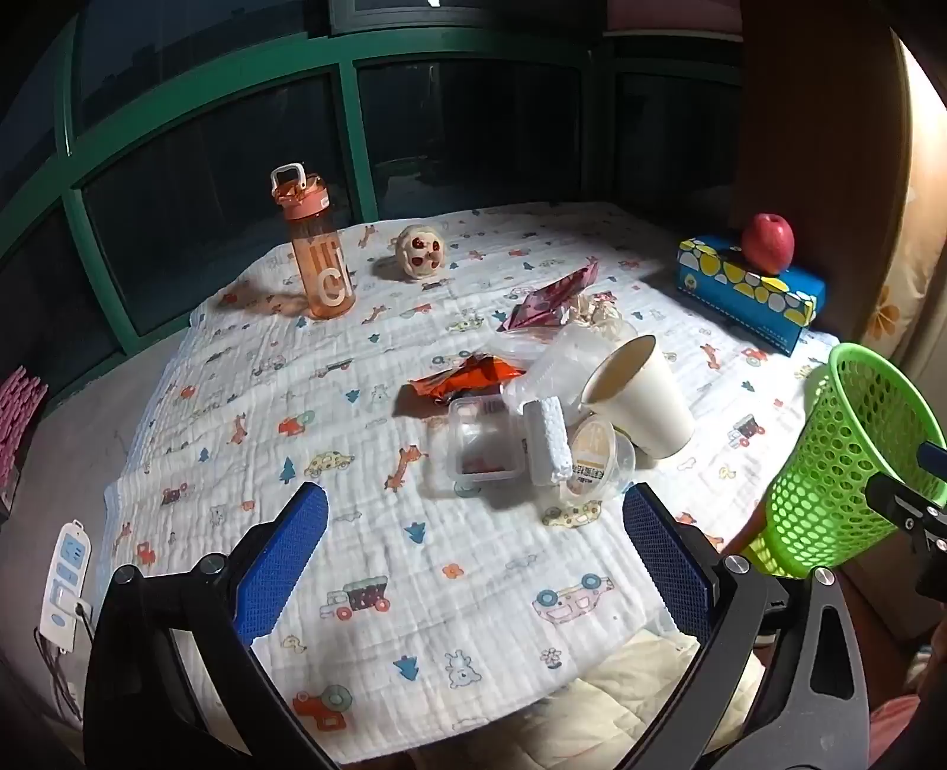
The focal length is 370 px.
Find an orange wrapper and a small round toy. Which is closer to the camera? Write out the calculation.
Orange wrapper: at (478, 372), depth ≈ 34.7 cm
Small round toy: at (419, 247), depth ≈ 53.4 cm
Comparison: 34.7 < 53.4
Closer: orange wrapper
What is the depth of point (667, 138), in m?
0.632
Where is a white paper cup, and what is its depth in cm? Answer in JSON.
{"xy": [633, 388], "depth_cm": 24.3}
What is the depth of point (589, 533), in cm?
24.4
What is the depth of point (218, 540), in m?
0.249
